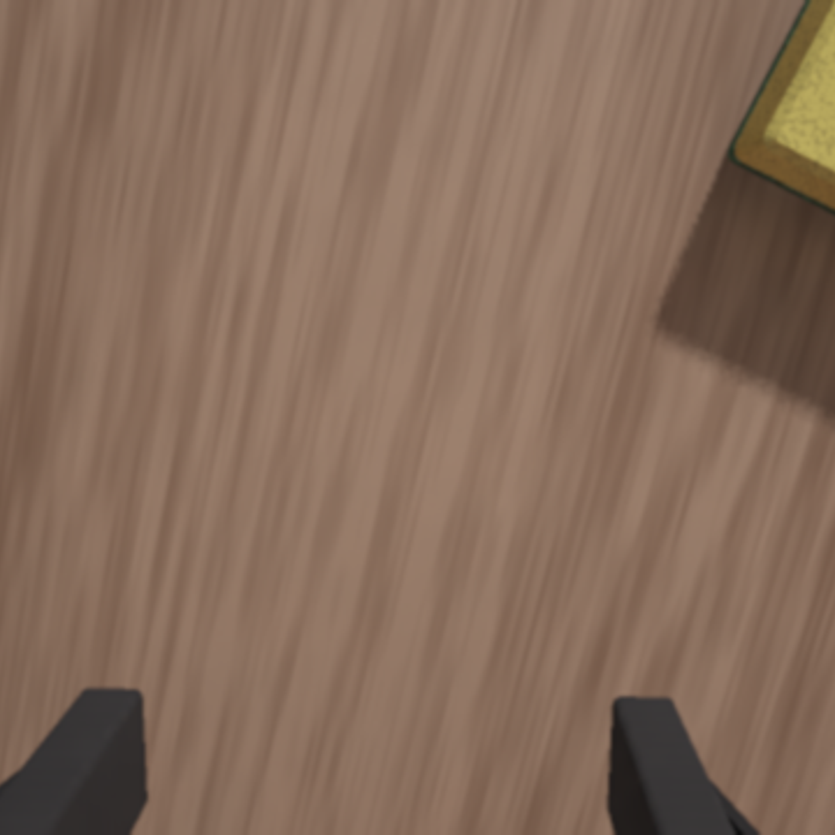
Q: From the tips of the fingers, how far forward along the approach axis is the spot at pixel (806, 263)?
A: Roughly 0.099 metres.
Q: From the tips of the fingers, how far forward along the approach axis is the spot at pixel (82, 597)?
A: Roughly 0.102 metres.
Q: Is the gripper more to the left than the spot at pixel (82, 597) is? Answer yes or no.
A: no
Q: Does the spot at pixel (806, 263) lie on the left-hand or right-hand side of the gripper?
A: The answer is right.
